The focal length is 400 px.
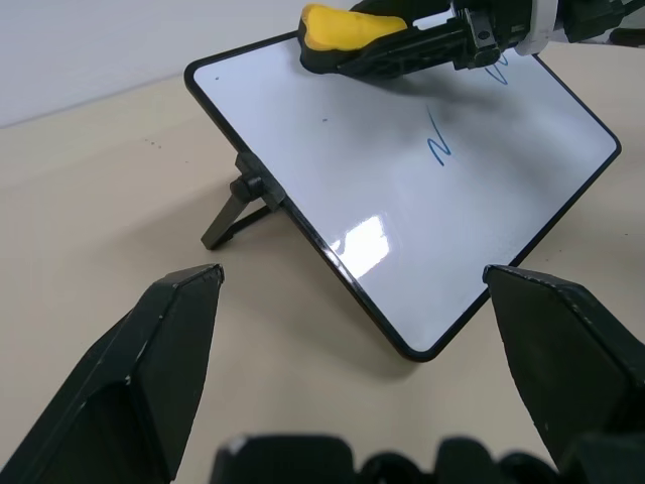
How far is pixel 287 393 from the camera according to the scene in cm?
19.7

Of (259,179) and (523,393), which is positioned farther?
(259,179)

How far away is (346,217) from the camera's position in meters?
0.212

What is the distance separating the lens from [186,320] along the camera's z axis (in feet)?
0.251

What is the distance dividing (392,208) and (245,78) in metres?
0.110

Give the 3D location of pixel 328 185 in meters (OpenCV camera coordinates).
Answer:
(0.003, -0.033, 0.215)

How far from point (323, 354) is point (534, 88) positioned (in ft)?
0.902

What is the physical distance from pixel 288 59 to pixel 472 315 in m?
0.182

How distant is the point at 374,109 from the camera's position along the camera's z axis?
246 millimetres

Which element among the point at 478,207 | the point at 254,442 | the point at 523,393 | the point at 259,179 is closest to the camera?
the point at 254,442

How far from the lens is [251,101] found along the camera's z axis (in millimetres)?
215

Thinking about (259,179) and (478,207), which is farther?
(478,207)

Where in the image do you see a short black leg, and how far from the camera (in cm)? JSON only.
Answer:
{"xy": [233, 213], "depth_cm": 22.4}

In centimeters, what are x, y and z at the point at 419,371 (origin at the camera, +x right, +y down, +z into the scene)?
(4.9, 6.4, 20.1)

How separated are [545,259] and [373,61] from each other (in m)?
0.166

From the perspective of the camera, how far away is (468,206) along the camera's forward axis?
0.805ft

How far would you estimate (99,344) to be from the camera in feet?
0.207

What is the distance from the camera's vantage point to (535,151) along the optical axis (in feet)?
0.944
